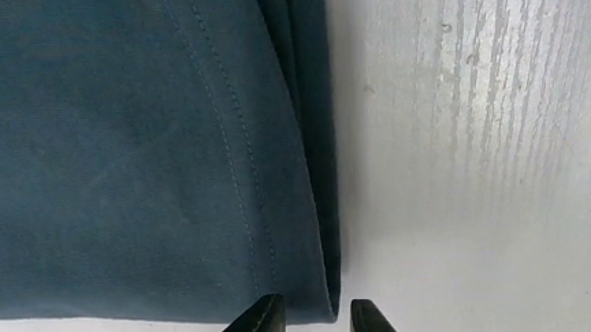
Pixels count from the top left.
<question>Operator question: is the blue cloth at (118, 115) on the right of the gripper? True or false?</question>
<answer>false</answer>
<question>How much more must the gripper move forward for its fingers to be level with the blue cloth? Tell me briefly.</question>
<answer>3.3 centimeters forward.</answer>
